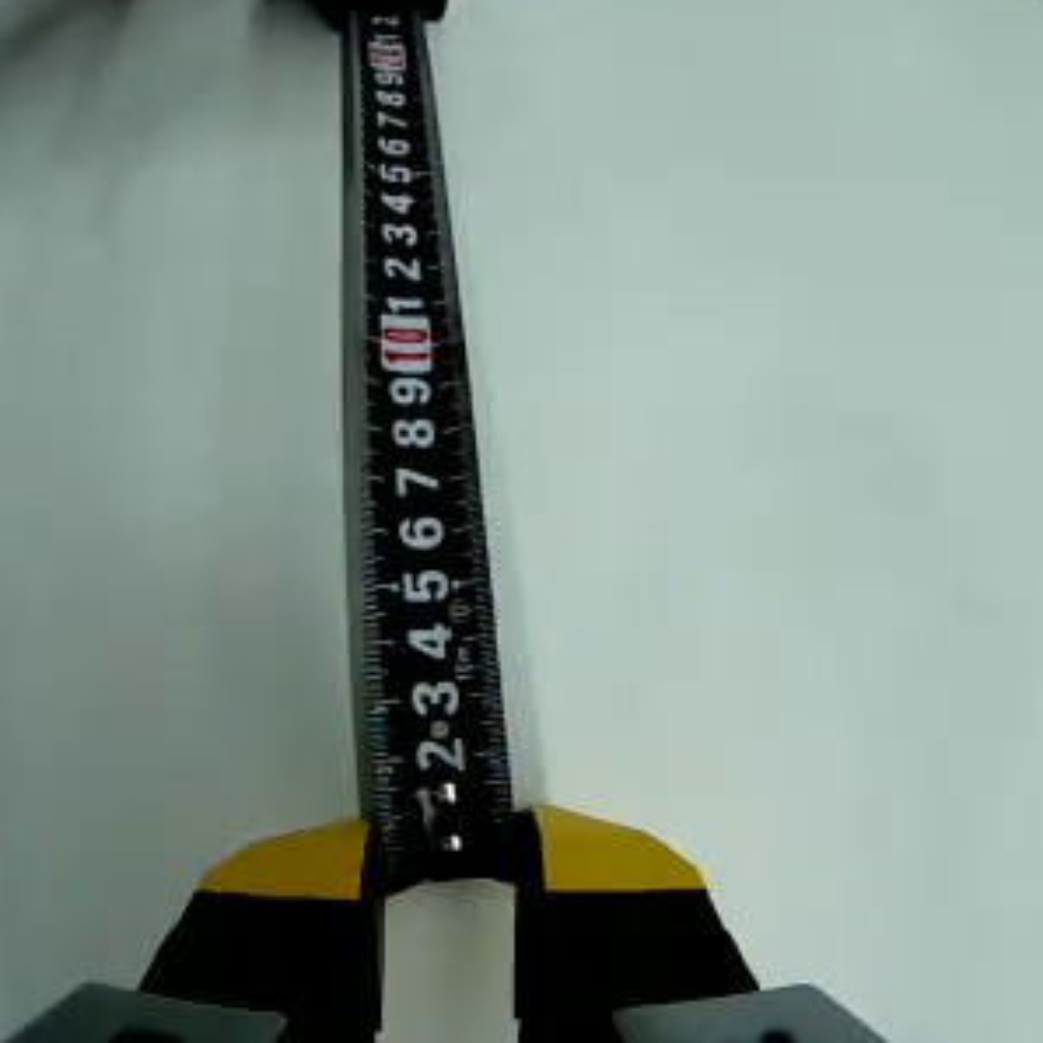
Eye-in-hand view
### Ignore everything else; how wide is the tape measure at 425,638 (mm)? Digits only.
22

